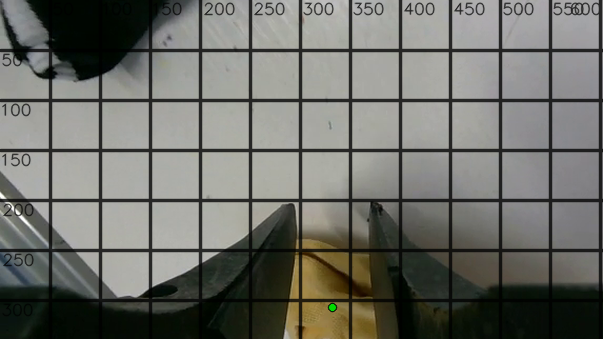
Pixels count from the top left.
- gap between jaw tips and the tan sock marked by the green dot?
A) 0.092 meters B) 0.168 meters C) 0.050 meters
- C
